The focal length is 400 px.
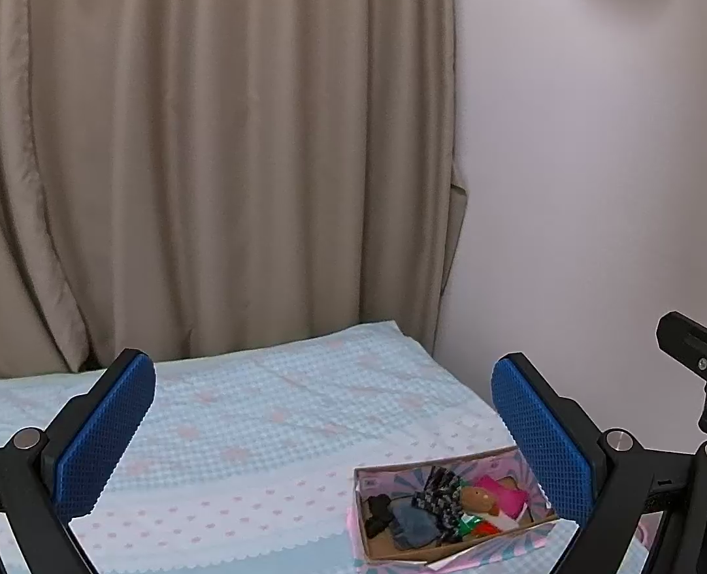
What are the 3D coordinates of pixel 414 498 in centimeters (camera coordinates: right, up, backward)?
(10.6, -35.4, -59.7)

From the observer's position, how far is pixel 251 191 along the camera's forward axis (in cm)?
94.2

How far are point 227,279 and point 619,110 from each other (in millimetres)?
968

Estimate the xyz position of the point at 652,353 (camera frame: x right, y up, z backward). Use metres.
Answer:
(0.562, -0.141, -0.593)

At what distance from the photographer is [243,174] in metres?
0.925

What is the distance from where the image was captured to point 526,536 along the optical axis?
51.3 cm

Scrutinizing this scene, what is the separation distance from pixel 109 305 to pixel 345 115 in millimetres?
784

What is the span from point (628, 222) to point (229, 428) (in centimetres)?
89.5

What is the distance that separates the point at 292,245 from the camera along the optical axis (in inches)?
39.92

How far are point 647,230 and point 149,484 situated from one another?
3.373 feet

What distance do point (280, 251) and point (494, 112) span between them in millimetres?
640

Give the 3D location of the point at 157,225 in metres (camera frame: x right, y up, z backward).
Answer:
(-0.468, 0.140, -0.869)

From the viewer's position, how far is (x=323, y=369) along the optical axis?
3.163ft

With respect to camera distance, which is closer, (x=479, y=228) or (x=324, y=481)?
(x=324, y=481)

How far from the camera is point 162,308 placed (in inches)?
36.84

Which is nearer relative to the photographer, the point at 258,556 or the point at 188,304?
the point at 258,556

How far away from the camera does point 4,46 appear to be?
0.512m

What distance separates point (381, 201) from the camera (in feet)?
3.624

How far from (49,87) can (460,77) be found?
1.047 metres

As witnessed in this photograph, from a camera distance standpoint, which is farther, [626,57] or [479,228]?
[479,228]

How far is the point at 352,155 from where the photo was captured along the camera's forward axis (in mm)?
985
